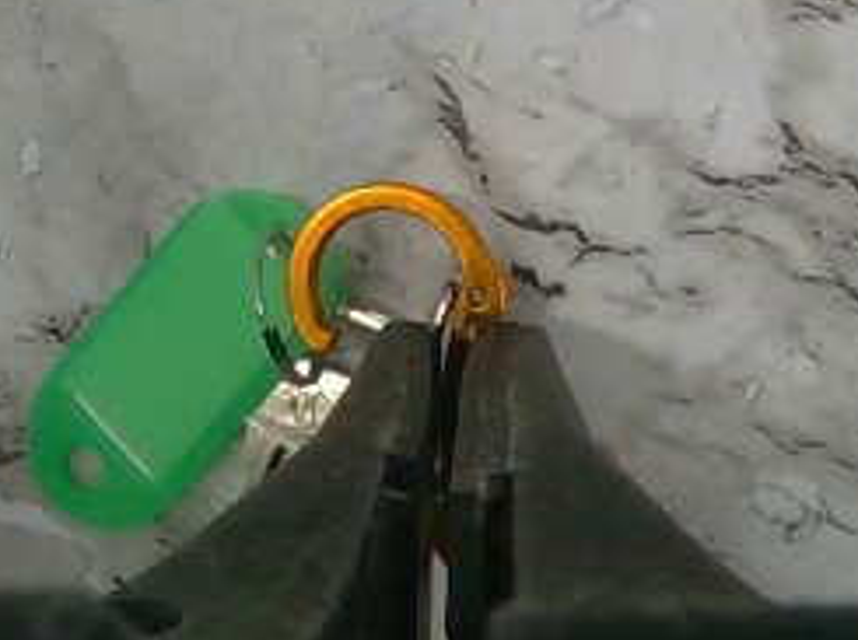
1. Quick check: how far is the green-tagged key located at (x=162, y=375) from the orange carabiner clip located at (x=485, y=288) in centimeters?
4.0 centimeters.
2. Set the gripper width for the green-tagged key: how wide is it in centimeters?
2.1 centimeters.
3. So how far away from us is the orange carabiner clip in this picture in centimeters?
15.5 centimeters.
